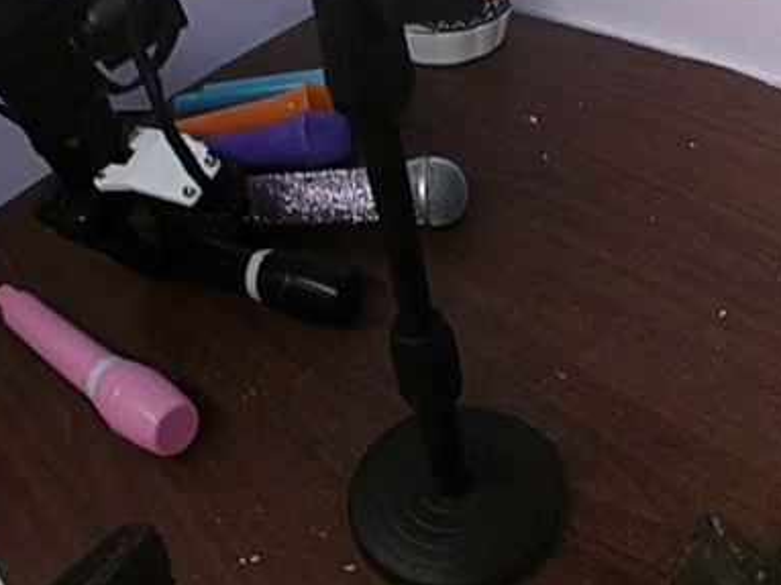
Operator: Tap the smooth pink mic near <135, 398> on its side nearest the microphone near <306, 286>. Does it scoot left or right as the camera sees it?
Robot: left
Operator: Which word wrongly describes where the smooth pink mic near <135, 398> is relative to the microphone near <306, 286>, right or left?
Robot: right
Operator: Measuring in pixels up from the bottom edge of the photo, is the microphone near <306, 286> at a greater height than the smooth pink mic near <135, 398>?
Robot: yes
